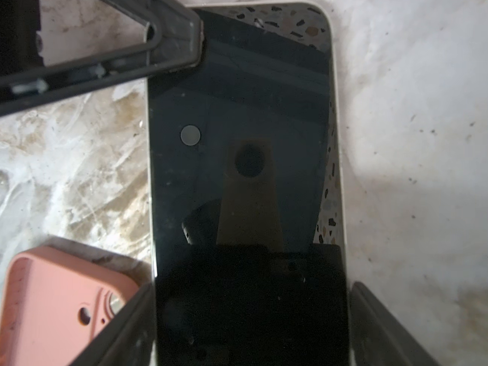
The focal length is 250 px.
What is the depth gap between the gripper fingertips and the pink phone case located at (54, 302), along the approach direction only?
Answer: 0.021 meters
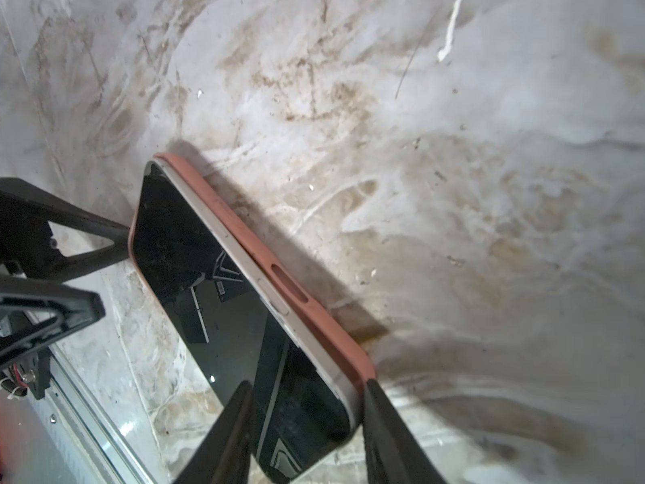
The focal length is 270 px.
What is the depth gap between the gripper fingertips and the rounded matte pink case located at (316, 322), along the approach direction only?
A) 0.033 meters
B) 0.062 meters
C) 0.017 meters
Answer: C)
